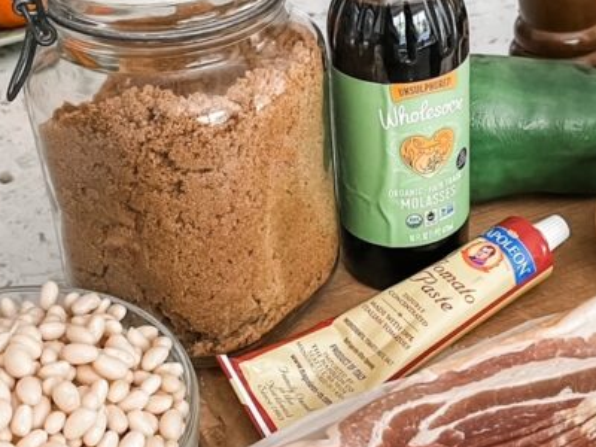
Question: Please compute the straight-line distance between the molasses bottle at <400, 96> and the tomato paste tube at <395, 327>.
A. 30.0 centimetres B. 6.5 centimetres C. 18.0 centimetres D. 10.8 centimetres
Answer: D

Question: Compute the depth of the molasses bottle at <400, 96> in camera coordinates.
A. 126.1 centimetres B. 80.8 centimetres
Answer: B

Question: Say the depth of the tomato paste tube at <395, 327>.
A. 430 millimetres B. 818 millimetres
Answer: B

